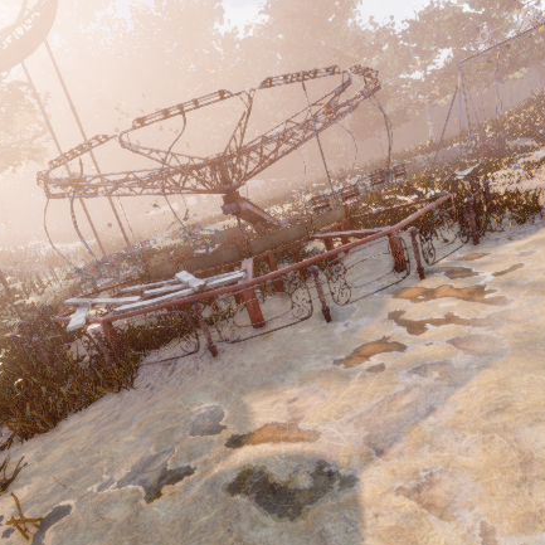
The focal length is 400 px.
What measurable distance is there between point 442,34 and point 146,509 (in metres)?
76.4

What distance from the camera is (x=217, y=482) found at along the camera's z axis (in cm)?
355

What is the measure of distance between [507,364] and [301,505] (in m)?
2.48

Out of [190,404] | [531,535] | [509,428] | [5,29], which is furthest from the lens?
[5,29]

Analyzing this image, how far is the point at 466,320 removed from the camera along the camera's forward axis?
17.4 ft

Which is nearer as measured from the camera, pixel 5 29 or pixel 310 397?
pixel 310 397

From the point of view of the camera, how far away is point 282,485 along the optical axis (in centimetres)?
329

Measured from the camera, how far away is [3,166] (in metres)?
30.2

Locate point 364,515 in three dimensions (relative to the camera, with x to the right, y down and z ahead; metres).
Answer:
(0.65, 1.73, 2.74)

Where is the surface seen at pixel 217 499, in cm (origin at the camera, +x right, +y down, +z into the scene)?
(-48, 197, 335)

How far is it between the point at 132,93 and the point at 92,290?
6106 centimetres

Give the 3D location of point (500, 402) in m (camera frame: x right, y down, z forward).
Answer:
(1.95, 1.12, 3.37)

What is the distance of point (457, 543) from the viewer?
2356 mm

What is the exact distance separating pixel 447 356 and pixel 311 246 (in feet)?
29.0

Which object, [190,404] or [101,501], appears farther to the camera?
[190,404]

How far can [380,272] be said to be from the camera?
851 cm

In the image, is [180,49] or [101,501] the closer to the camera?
[101,501]

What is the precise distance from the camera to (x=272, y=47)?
80.2 m

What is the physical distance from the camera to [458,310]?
565 cm

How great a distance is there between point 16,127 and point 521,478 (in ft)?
122

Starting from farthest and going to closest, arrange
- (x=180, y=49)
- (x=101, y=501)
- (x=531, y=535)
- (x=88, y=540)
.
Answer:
(x=180, y=49) → (x=101, y=501) → (x=88, y=540) → (x=531, y=535)

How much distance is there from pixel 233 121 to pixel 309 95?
21169 millimetres

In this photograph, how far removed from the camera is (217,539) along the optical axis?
2917mm
